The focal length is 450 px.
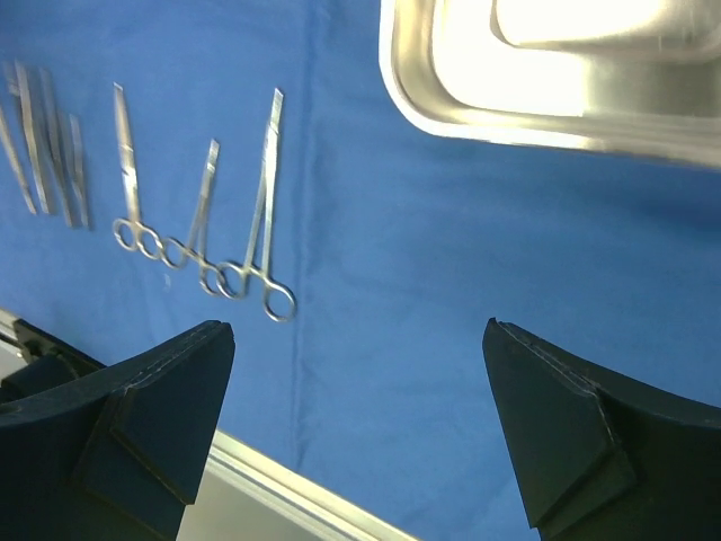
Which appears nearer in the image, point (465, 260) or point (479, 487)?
point (465, 260)

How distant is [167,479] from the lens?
102 millimetres

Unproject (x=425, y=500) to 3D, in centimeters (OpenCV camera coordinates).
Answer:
(5.2, 17.9, 34.0)

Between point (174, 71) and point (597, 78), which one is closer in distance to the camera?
point (597, 78)

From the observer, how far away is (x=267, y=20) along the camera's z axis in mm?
240

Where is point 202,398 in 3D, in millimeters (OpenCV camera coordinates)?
(-44, 37, 125)

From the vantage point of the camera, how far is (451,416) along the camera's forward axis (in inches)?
11.57

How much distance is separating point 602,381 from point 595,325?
155mm

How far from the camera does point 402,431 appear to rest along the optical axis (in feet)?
1.049

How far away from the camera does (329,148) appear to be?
255mm

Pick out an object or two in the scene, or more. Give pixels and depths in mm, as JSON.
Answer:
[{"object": "forceps", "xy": [261, 214], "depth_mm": 300}]

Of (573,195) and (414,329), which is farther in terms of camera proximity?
(414,329)

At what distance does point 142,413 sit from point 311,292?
21.6 cm

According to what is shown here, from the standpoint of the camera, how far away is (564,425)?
0.304 feet

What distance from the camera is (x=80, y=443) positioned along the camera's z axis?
7.1 cm

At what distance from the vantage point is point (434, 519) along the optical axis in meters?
0.343

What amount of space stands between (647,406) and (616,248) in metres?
0.154

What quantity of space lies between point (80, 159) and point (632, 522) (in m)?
0.423
